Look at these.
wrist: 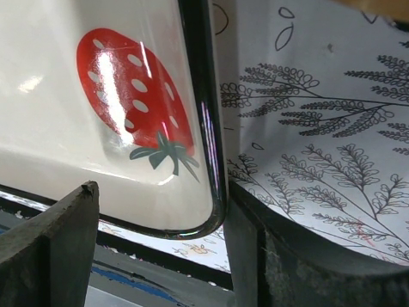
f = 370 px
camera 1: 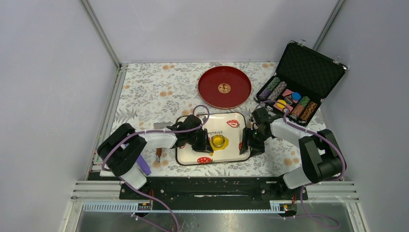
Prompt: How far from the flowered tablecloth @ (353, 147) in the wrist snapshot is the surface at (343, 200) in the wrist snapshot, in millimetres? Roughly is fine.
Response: I get 28 millimetres.

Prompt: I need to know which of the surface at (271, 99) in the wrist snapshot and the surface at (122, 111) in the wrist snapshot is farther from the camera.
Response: It's the surface at (122, 111) in the wrist snapshot.

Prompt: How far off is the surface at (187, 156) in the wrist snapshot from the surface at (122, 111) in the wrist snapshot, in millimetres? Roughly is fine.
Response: I'd say 30 millimetres.

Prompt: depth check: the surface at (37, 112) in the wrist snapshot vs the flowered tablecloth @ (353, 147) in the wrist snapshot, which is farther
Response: My answer is the surface at (37, 112) in the wrist snapshot.

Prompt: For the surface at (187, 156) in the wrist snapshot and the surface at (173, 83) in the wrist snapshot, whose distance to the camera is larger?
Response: The farther one is the surface at (187, 156) in the wrist snapshot.

